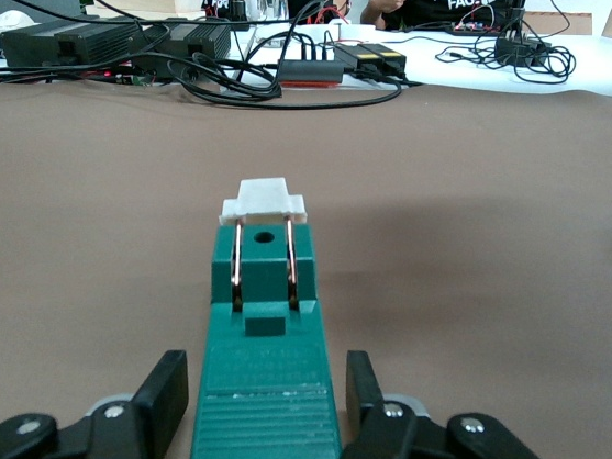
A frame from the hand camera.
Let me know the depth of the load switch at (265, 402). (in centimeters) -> 13.2 centimeters from the camera.
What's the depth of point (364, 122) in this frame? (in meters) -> Roughly 0.458 meters.
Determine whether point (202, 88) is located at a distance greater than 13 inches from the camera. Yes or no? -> yes
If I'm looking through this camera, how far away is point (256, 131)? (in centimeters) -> That's 42.5 centimeters.
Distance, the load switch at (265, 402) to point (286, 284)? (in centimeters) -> Roughly 4.8 centimeters.
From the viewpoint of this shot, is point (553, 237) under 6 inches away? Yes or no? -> no
